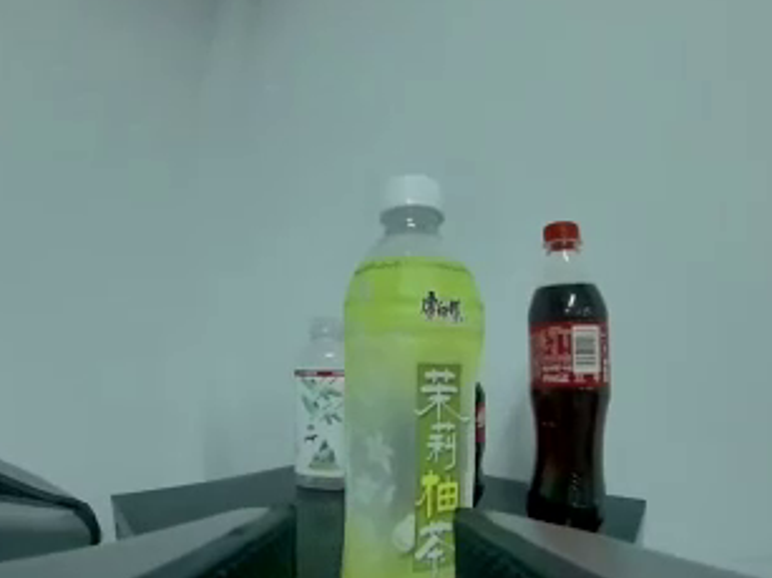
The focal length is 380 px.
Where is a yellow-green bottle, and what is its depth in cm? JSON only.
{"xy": [411, 430], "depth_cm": 14.5}
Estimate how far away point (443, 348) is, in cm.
14.8
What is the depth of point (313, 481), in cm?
37.6
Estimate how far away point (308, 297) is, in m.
0.70
